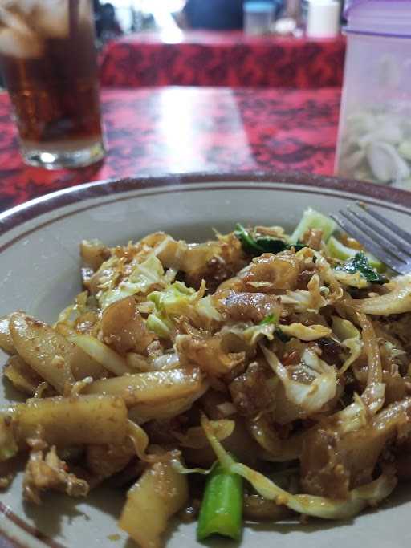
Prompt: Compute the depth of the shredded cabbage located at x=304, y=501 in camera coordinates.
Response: about 29.6 centimeters

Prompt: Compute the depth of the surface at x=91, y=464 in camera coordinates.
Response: about 29.8 centimeters

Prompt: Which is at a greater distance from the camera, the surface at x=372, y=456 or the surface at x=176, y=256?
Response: the surface at x=176, y=256

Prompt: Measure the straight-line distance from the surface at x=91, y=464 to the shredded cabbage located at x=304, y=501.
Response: about 7.7 centimeters

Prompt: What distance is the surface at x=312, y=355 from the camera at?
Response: about 32.6 centimeters

